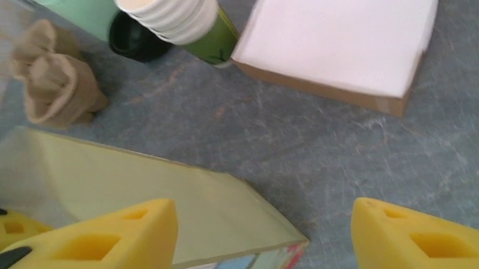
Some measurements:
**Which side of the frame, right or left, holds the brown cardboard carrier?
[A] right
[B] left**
[A]

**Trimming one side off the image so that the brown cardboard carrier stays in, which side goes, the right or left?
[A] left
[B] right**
[A]

